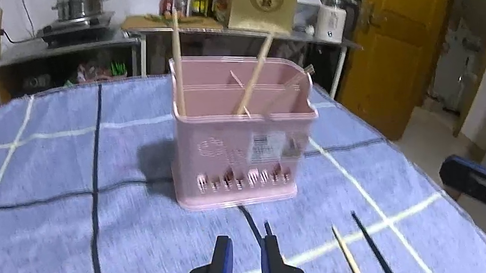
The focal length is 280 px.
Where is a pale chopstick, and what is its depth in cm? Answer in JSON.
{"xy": [243, 100], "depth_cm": 28.5}
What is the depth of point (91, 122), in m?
0.411
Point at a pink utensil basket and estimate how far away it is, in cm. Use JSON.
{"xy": [230, 160], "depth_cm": 28.4}
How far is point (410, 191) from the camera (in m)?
0.378
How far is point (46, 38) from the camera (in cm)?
84.8
